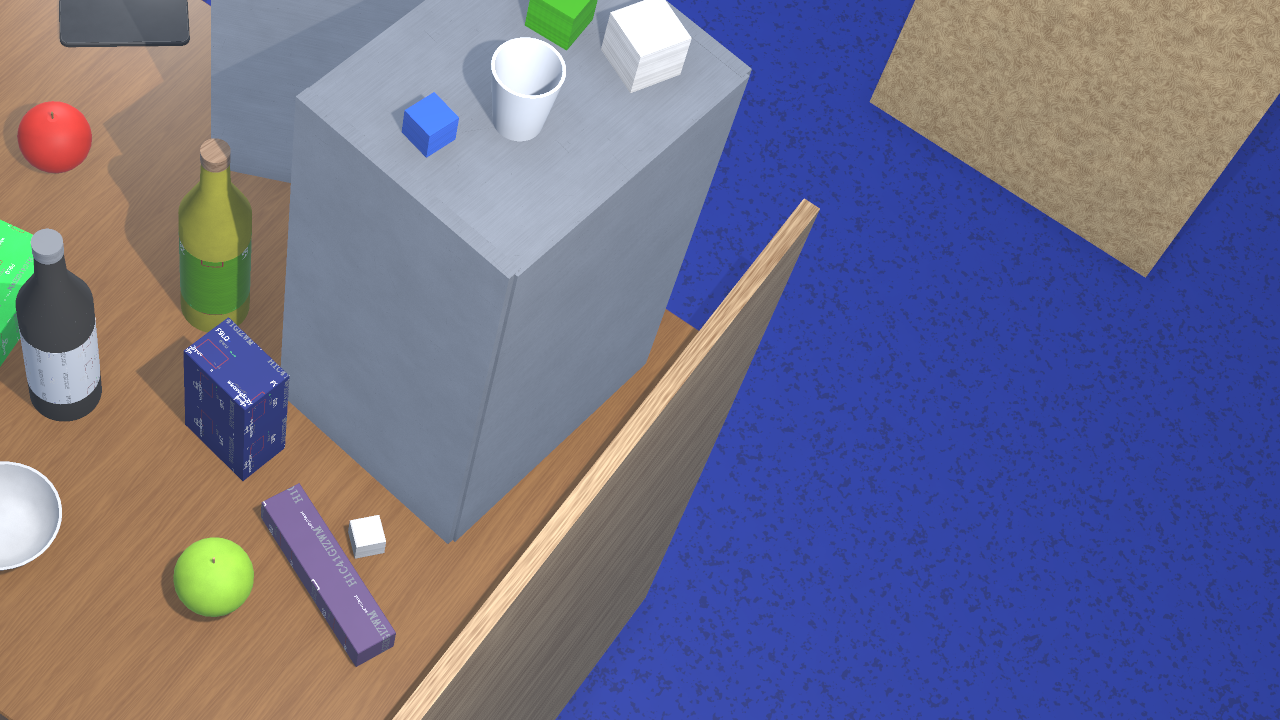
* **distance between the bottle @ (215, 244) and the cube @ (367, 536):** 0.34 m.
* **closer to viewer the bottle @ (215, 244) vs the block @ (645, 43):** The block.
* **the cube @ (367, 536) or the cup @ (524, 86) farther away:** The cube.
* **Distance (the spot at (335, 551), the block @ (645, 43)):** 0.66 m.
